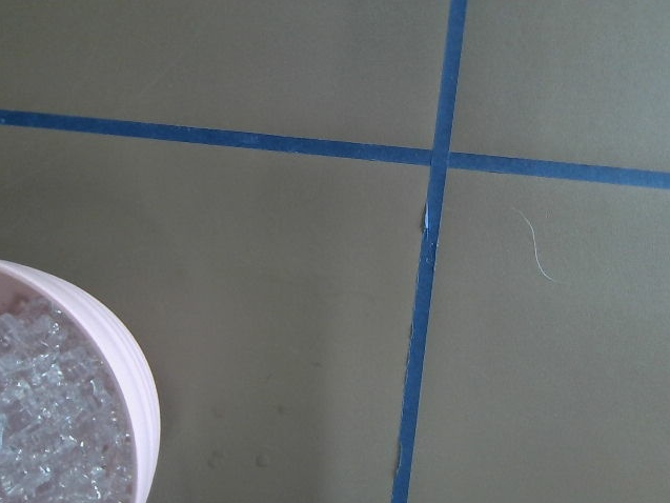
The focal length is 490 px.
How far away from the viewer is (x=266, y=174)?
314mm

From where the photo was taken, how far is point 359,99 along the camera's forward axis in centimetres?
30.9

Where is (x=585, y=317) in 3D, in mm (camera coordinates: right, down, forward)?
(157, 41, 306)

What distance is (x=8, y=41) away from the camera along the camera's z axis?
1.054 ft

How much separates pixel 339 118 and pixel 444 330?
0.497ft

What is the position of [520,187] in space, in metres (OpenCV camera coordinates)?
(0.116, -0.040, 0.305)

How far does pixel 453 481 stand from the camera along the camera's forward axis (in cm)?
31.4

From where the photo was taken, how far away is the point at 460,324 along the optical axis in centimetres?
31.0

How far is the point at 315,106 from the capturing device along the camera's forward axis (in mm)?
311

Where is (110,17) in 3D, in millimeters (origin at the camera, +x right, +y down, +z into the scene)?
(-146, -153, 317)

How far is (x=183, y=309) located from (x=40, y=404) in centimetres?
9.4

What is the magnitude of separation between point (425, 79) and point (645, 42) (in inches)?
5.36

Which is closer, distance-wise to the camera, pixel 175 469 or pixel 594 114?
pixel 594 114

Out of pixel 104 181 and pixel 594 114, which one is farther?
pixel 104 181

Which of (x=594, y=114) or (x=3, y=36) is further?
(x=3, y=36)

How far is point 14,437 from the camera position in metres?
0.27

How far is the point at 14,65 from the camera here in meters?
0.32

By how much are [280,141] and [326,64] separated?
57mm

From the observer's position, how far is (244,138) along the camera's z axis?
31.4 centimetres

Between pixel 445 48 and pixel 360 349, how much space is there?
0.20 metres

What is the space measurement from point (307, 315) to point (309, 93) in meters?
0.14
